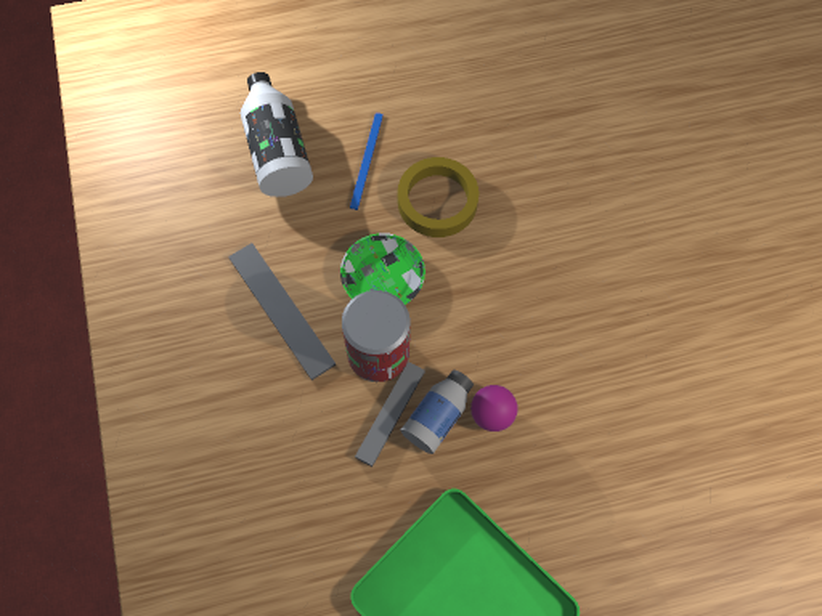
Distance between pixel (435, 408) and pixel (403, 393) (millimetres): 56mm
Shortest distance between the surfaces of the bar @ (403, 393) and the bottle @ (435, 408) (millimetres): 13mm
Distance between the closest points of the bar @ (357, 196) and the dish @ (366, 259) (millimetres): 50mm
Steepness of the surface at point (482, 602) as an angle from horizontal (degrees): 0 deg
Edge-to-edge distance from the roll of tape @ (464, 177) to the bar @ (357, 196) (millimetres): 45mm
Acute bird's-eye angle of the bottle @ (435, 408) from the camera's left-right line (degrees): 55 deg
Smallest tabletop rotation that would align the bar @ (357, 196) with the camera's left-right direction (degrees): 78 deg
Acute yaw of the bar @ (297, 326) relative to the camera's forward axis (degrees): 36 deg
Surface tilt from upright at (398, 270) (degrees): 89 deg
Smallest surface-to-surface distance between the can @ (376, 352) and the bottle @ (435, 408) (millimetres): 42mm
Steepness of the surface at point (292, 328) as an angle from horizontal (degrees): 0 deg
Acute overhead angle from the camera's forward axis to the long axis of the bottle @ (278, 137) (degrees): 18 deg
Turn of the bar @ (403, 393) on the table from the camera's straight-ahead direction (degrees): 27 deg
